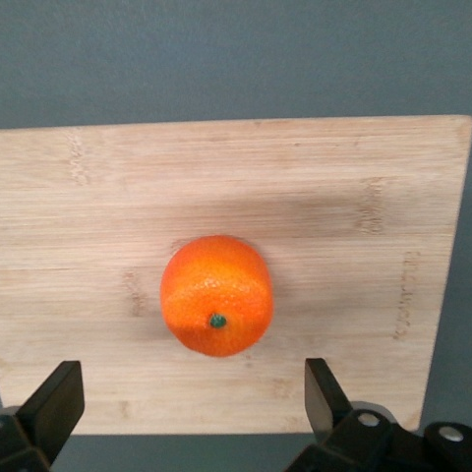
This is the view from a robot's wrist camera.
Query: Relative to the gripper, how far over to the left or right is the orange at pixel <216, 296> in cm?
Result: 0.9 to the right
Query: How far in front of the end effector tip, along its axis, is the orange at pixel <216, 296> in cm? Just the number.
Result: 4.3
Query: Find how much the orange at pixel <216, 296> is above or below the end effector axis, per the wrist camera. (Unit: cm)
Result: 2.8 up
